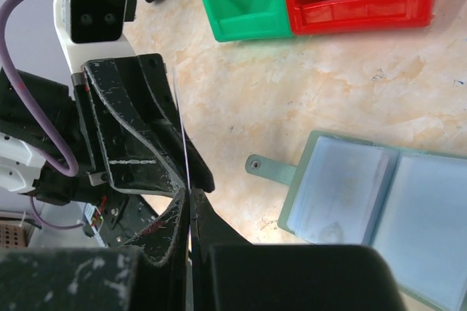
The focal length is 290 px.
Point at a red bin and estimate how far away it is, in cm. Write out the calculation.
Pixel: (383, 9)
Endpoints: (288, 13), (431, 13)
Apparent span = 431 - 288 = 143 px
Actual span ≈ 11.8 cm
Depth = focal length * actual span / apparent span = 290 * 11.8 / 143 = 23.9 cm
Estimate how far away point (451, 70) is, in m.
0.221
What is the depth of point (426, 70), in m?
0.233
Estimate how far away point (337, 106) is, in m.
0.280
